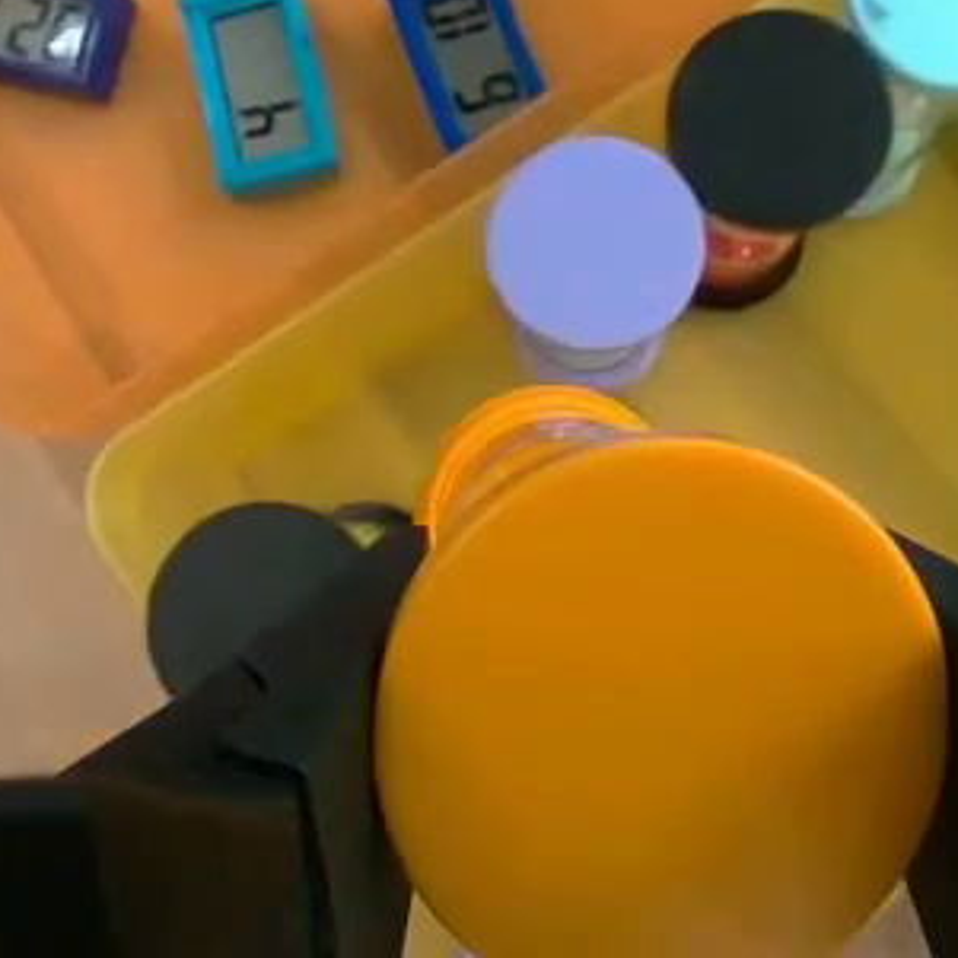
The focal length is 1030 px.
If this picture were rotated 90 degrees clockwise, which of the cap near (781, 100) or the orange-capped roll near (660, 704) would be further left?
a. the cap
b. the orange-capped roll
b. the orange-capped roll
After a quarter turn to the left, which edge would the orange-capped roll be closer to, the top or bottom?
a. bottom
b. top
b. top
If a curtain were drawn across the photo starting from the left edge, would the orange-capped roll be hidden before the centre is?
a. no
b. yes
a. no
